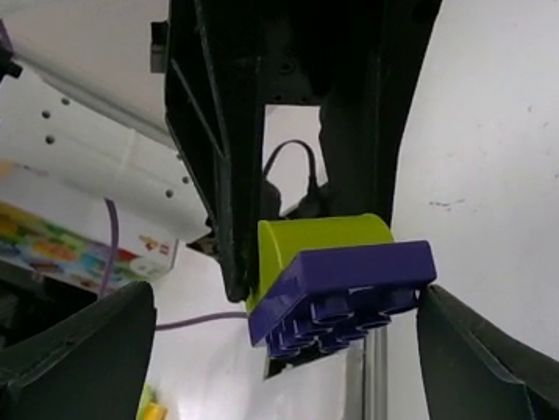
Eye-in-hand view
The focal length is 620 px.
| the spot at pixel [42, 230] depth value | 872 mm |
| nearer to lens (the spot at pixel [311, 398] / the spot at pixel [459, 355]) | the spot at pixel [459, 355] |
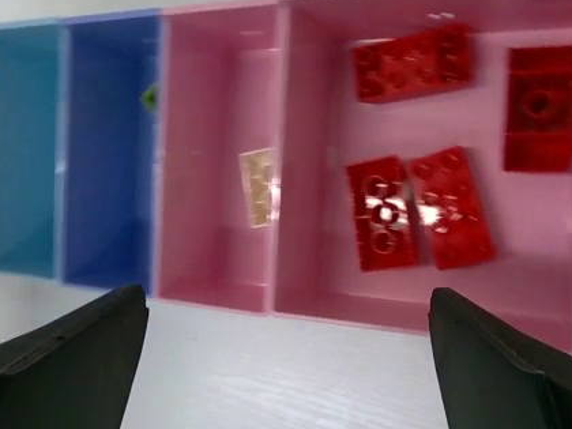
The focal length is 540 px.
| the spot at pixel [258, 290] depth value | 343 mm |
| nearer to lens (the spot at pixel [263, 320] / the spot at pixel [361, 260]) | the spot at pixel [361, 260] |
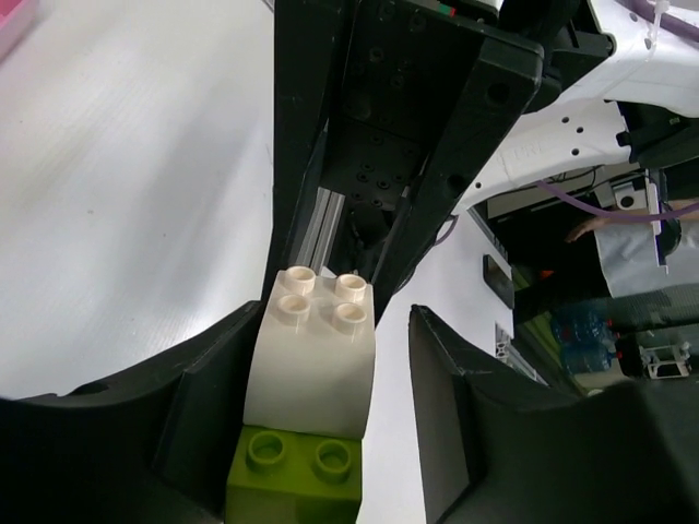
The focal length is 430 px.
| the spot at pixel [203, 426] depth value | 93 mm |
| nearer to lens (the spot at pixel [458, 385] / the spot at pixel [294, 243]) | the spot at pixel [458, 385] |
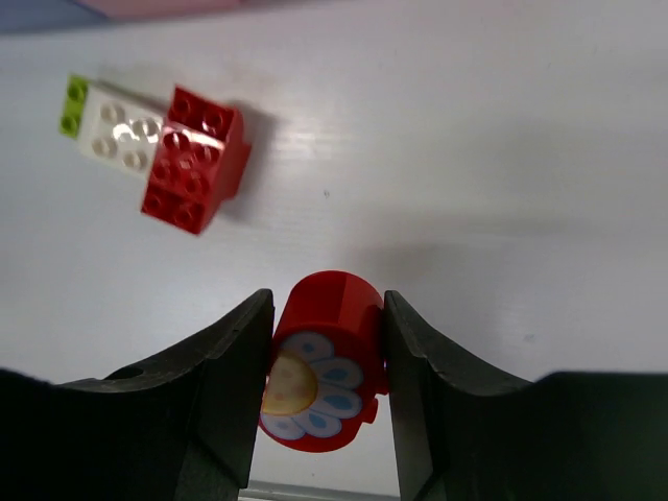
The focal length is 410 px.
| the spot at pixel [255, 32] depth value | 210 mm |
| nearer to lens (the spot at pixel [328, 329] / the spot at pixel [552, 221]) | the spot at pixel [328, 329] |
